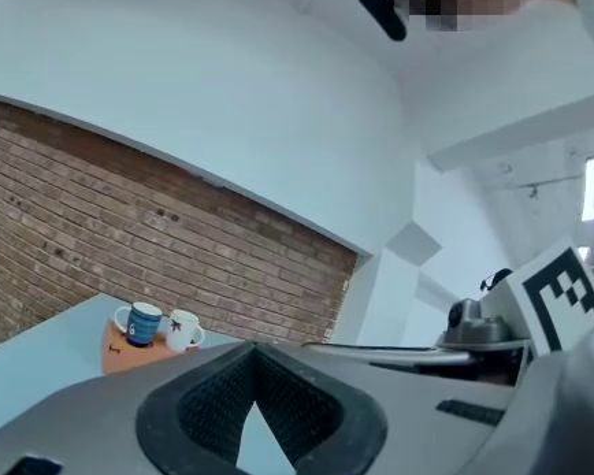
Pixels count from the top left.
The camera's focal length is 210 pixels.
How far are pixel <248, 281> and pixel <244, 318> from each other? I need it in cm.
Answer:
Roughly 18.6 centimetres.
i need the depth for pixel <244, 318>
I need it in cm.
Answer:
Roughly 94.3 centimetres.
Please report the distance between the lens and pixel <248, 281>. I need it in cm.
Answer:
Roughly 96.8 centimetres.
I want to know how far pixel <237, 162> is from the camera. I need it in cm.
Answer:
Roughly 84.5 centimetres.
